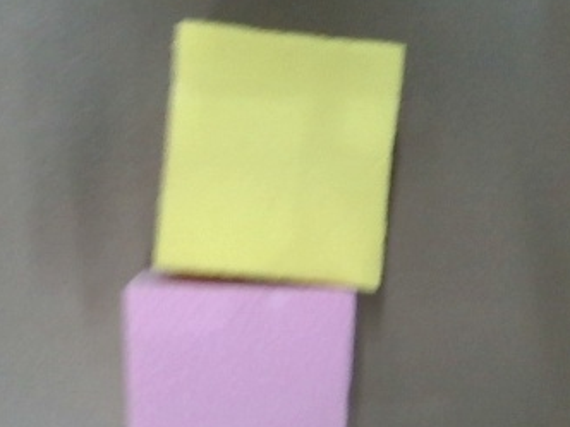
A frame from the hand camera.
How much distance separates the camera from the spot at <538, 256>? Give it in millimeters.

247 mm

Compare the spot at <291, 170> with the spot at <364, 340>: which one is closer to the camera?

the spot at <291, 170>

nearer the camera? the spot at <308, 388> or the spot at <18, 227>

the spot at <308, 388>

How far does the spot at <270, 249> lie from the point of view of this shot? Give it in millimeters.

174 mm

Let me know the depth of the spot at <428, 84>. Give it in millimeters.

240 mm

Compute the norm of the vector from the spot at <270, 249> to the spot at <18, 227>. Give it in millimeters.

98 mm

